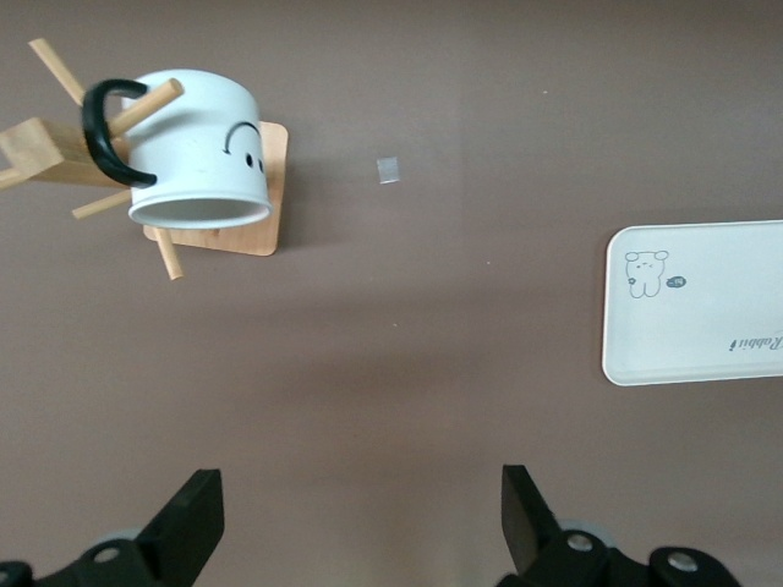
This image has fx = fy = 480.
Jaw opening for the white cup?

4.0 inches

Tell me the distance from the viewpoint to the white cup.

11.6 inches

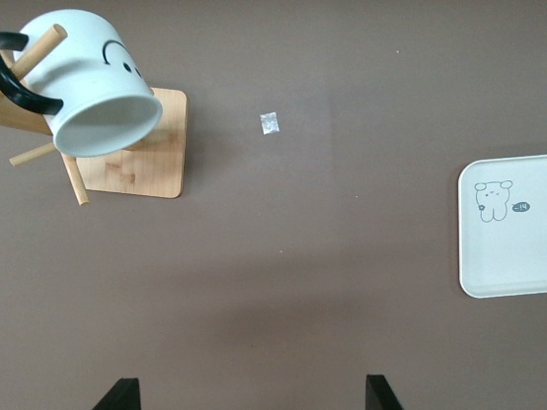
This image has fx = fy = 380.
Tell me the distance from the viewpoint to the tray near 525,207.

23.5 inches

